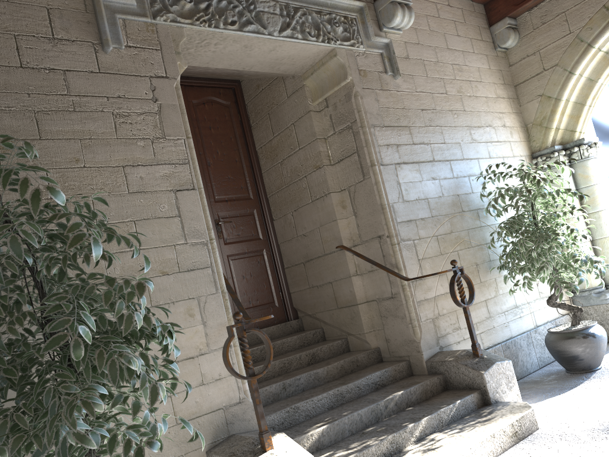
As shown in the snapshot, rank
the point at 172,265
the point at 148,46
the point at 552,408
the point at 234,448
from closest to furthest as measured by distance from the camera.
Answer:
the point at 234,448 < the point at 172,265 < the point at 148,46 < the point at 552,408

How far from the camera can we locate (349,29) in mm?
3597

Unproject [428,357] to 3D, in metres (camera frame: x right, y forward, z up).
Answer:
(0.81, 3.43, -0.68)

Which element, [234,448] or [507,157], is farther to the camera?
[507,157]

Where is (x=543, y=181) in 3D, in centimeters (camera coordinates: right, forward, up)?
(163, 358, 49)

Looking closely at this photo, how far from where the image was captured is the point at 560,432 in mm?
2684

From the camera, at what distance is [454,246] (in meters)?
3.82

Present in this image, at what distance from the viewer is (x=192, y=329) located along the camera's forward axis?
99.5 inches

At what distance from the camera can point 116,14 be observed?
2609 millimetres

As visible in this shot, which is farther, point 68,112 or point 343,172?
point 343,172

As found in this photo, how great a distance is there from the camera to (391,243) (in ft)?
11.4

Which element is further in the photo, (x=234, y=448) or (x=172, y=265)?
(x=172, y=265)

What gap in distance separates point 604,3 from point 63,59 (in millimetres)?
4001

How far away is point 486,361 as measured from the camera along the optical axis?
318 cm

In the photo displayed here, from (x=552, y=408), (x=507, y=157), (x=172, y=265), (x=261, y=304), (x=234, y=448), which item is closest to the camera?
(x=234, y=448)

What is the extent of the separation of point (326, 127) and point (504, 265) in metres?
1.69

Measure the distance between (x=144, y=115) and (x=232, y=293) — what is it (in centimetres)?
101

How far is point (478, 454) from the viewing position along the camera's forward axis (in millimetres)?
2490

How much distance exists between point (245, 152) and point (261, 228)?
2.14ft

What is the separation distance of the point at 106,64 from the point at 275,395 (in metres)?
2.02

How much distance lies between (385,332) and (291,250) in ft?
3.44

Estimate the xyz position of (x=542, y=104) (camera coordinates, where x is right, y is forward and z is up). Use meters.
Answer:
(2.08, 4.62, 1.30)

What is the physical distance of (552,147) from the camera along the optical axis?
457 centimetres
